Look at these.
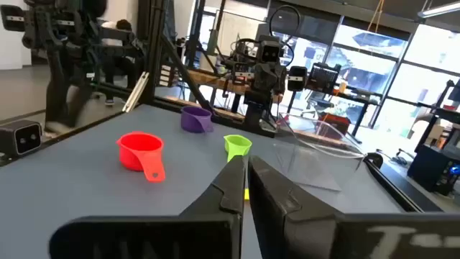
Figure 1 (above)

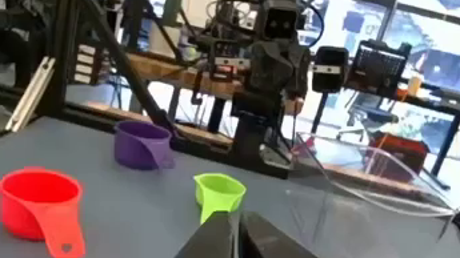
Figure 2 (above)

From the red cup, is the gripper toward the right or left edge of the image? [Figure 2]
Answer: Right.
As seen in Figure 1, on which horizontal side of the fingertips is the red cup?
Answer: Left.
